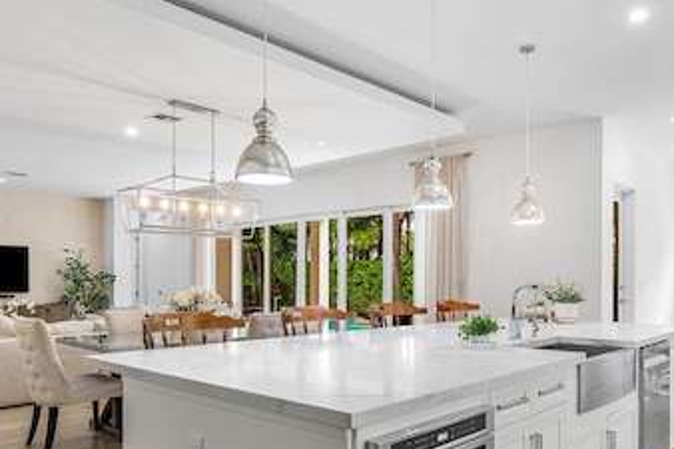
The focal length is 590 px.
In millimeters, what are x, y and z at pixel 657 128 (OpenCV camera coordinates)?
(3479, -1009, 6521)

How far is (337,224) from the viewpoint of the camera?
28.5 ft

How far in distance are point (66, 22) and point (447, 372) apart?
298 centimetres

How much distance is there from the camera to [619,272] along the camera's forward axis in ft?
22.4

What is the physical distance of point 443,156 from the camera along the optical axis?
744cm

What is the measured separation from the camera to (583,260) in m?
6.12

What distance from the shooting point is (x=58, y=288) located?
10.6 metres

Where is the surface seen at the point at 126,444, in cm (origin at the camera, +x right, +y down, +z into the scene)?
(-78, 82, 214)

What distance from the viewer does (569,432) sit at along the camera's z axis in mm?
2384

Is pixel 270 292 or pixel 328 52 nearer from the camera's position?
pixel 328 52

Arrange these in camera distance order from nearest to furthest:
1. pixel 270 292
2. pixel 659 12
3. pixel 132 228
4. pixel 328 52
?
pixel 659 12 → pixel 328 52 → pixel 132 228 → pixel 270 292

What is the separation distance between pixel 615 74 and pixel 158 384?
14.4 ft

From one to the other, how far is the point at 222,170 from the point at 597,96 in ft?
15.9

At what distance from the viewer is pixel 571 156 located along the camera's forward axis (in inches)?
251

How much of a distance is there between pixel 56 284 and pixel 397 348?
9.50m

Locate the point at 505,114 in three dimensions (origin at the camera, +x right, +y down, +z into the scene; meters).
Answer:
(1.69, -1.07, 6.06)

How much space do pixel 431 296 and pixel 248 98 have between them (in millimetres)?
3642

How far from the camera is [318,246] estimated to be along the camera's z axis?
29.4ft

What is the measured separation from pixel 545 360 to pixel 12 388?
504 centimetres

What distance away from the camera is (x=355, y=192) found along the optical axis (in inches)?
333

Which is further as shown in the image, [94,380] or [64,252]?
[64,252]

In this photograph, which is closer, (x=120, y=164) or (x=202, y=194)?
(x=202, y=194)

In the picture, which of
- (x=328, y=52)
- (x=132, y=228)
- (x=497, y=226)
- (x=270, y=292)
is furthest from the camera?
(x=270, y=292)
